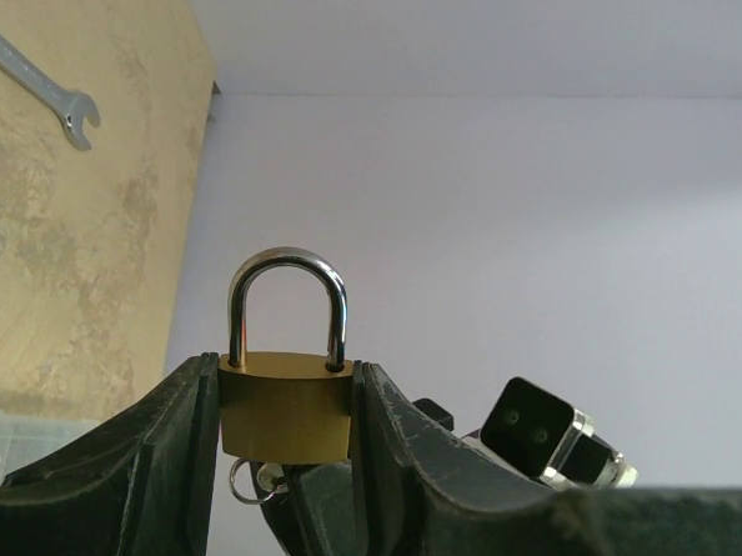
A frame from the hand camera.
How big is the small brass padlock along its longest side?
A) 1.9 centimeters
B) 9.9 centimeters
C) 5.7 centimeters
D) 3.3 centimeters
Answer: C
